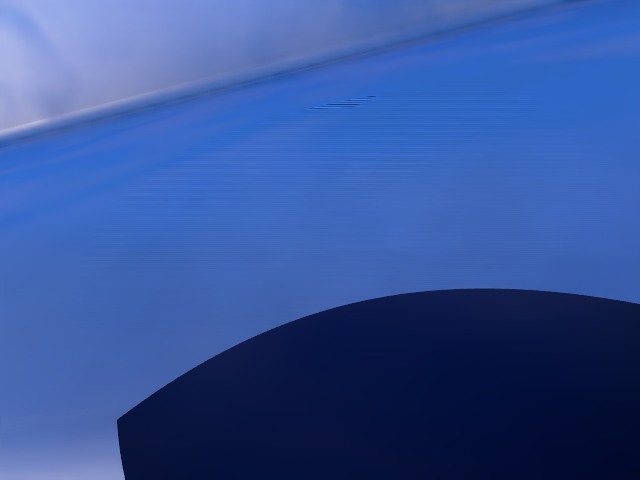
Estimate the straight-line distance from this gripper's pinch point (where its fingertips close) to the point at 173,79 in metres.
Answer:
0.088

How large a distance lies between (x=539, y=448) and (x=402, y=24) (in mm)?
146

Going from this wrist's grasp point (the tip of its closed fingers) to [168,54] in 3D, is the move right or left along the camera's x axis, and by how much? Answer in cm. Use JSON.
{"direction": "left", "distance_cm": 6.2}

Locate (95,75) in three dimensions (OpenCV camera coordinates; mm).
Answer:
(-86, -63, 154)

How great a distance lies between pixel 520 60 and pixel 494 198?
5.1cm

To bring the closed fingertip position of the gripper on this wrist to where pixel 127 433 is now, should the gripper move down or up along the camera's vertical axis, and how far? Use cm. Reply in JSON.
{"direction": "down", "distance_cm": 1.6}

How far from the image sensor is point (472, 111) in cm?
4.5

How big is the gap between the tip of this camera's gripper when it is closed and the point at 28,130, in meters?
0.134

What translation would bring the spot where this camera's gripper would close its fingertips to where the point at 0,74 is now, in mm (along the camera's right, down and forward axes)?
(-130, -65, 3)

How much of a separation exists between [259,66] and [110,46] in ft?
0.183

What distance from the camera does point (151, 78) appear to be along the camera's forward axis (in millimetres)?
153

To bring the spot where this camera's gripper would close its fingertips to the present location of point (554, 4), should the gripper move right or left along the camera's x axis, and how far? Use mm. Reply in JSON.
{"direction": "right", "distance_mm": 72}

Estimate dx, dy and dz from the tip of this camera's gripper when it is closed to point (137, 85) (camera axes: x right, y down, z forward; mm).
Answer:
(-76, -61, 2)

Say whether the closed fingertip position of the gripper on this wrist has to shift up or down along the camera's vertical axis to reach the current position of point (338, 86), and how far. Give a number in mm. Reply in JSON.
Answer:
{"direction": "up", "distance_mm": 34}

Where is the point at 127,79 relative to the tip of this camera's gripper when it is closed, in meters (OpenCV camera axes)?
(-0.080, -0.063, 0.001)

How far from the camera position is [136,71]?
152mm

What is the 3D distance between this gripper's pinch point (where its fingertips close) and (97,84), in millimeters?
111

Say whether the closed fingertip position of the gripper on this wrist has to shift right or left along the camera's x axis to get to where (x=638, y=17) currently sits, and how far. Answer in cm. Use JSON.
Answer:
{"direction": "right", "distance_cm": 5.3}

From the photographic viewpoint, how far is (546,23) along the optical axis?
98 millimetres
